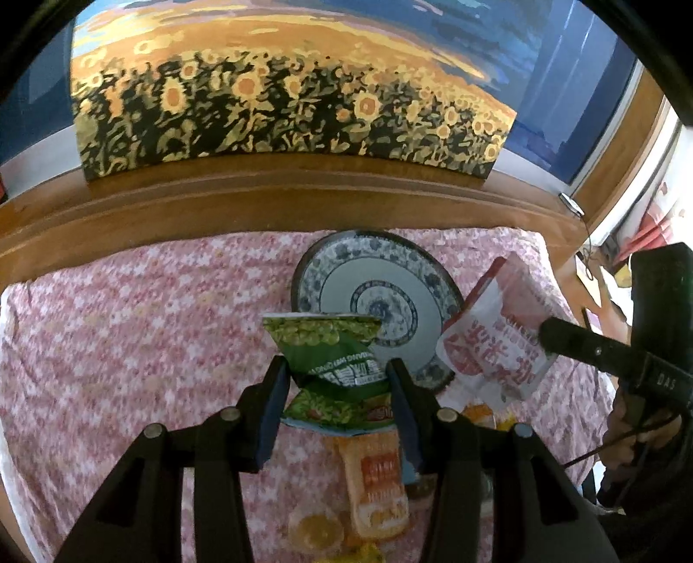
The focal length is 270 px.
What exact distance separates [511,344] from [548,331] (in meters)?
0.026

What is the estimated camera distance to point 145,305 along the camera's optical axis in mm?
183

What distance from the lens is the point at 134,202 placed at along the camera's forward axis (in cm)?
16.3

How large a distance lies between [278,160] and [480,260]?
0.913 feet

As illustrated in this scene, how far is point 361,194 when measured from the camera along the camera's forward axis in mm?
237

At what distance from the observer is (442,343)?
0.419 ft

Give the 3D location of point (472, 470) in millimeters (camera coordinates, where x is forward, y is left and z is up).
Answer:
(51, -36, -45)

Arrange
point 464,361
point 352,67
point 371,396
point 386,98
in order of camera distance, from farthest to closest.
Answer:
point 386,98, point 352,67, point 464,361, point 371,396

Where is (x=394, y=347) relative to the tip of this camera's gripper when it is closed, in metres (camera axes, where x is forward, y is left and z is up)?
(0.095, -0.052, -0.011)

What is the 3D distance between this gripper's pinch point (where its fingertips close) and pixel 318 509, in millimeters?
113

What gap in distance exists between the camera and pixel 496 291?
11.6cm

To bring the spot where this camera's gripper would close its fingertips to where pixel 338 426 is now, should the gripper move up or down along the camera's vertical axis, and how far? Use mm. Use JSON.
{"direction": "down", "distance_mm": 18}

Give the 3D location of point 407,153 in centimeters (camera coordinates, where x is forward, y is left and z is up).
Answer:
(25.7, -8.1, 15.8)

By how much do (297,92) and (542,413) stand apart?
410mm

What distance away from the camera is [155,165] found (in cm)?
17.9

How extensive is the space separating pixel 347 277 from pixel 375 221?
0.235ft

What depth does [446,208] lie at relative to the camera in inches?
11.25

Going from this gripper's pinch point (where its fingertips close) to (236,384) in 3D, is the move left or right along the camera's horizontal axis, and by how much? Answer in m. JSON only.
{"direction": "left", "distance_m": 0.072}

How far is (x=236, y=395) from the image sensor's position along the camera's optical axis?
6.77 inches

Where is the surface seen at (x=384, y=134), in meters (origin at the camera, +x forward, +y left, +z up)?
(0.233, -0.051, 0.165)

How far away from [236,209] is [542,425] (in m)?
0.387

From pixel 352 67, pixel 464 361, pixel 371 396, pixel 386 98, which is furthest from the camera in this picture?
pixel 386 98

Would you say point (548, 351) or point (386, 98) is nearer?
point (548, 351)

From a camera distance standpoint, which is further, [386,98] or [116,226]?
[386,98]

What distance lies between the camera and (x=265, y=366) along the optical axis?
0.624ft

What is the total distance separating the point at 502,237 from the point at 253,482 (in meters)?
0.424

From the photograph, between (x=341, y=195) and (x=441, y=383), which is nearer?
(x=441, y=383)
